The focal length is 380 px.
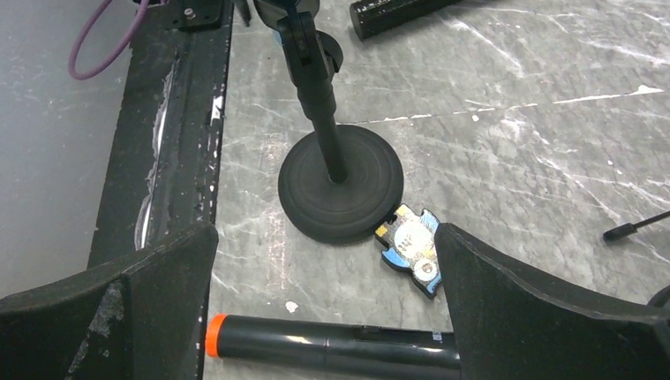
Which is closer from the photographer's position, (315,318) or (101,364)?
(101,364)

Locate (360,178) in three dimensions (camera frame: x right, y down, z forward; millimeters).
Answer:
(23, -11, 340)

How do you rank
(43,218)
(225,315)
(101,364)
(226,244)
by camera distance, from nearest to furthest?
(101,364) → (225,315) → (226,244) → (43,218)

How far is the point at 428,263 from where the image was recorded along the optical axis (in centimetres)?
30.3

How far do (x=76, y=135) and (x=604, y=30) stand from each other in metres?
0.576

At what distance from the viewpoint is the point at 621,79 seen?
0.366m

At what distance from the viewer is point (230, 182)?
375 mm

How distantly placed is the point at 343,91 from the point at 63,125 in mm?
317

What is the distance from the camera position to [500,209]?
1.088 feet

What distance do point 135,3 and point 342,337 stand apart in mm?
489

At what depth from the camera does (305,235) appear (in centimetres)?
34.2

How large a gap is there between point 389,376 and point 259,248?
0.153m

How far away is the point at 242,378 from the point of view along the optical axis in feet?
0.997

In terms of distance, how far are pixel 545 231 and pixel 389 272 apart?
135 millimetres

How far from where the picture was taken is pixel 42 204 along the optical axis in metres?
0.388

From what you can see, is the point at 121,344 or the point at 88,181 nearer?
the point at 121,344

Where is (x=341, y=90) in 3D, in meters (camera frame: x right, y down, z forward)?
(0.006, -0.105, 0.403)

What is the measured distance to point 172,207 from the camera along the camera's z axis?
1.216 ft

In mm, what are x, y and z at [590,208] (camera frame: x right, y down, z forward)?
(217, 15, 322)

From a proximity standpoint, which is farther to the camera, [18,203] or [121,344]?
[18,203]

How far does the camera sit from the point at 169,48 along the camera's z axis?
1.483 ft

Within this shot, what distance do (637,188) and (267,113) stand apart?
34.9 cm

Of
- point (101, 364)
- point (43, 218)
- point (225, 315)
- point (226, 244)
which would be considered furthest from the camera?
point (43, 218)
